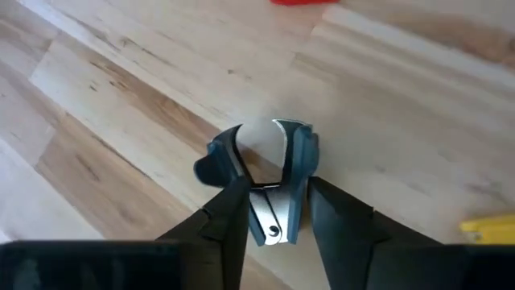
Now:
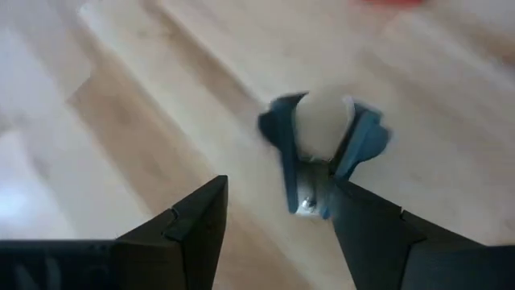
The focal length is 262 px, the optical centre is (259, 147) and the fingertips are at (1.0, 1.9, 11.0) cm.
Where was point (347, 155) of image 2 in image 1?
[293, 174]
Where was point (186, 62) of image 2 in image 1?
[137, 105]
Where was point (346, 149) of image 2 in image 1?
[291, 169]
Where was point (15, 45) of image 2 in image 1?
out of view
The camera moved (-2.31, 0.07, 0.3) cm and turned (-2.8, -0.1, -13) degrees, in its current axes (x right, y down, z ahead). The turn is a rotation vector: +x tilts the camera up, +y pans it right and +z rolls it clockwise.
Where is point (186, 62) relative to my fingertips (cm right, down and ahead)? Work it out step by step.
Same point in image 1: (137, 105)
Lens distortion: small
With the camera's turn undone = (137, 105) rotated by (2.8, 0.1, 13) degrees = (150, 65)
Disparity in x = 150 − 186 = -36 px
Pixels from centre = 150 − 259 = -109 px
Depth = (focal length × move right − pixels from centre × move ahead) / disparity = (262 × (-2.31) − (-109) × 0.3) / (-36) = (-605.22 − (-32.7)) / (-36) = -572.52 / (-36) = 15.9 cm
Right of the camera = (x − centre x) × depth / focal length = (186 − 259) × 15.9 / 262 = -4.4 cm
Down from the camera = (y − centre y) × depth / focal length = (62 − 147) × 15.9 / 262 = -5.2 cm
From the fingertips = (right, down, depth) − fingertips = (-4.4, -5.2, 15.9) − (1.0, 1.9, 11.0) = (-5.4, -7.1, 4.9) cm
Would the fingertips close on that exact spot? no
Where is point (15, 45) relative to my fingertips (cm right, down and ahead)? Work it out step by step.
Same point in image 1: out of view, so can't triangulate
Depth ≈ 19.1 cm
Right of the camera ≈ -18.0 cm
Down from the camera ≈ -7.5 cm
From the fingertips = (right, down, depth) − fingertips = (-18.0, -7.5, 19.1) − (1.0, 1.9, 11.0) = (-19.0, -9.4, 8.1) cm
Would the fingertips close on that exact spot? no
